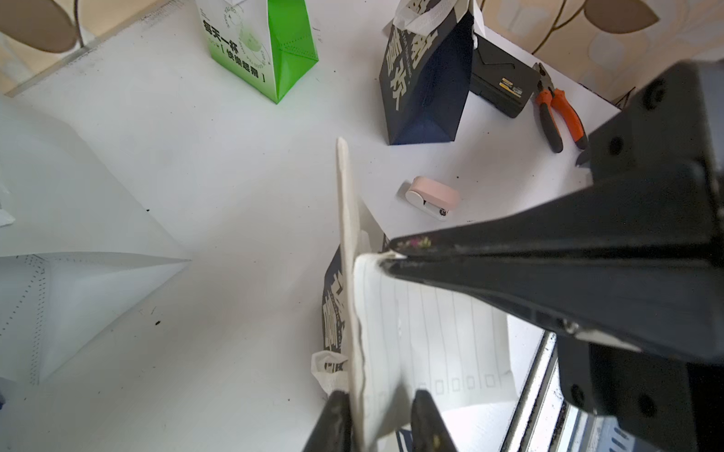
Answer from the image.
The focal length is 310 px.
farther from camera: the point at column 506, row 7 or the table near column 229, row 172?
point at column 506, row 7
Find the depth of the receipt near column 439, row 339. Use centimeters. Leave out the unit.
13.0
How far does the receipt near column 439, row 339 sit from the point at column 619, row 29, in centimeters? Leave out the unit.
65.7
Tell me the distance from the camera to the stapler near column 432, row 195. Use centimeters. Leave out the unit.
37.7
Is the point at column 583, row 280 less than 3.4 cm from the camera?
No
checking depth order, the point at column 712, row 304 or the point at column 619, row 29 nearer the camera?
point at column 712, row 304
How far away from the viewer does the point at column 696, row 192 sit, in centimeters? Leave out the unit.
7.1
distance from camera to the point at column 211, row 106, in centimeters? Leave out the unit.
43.6
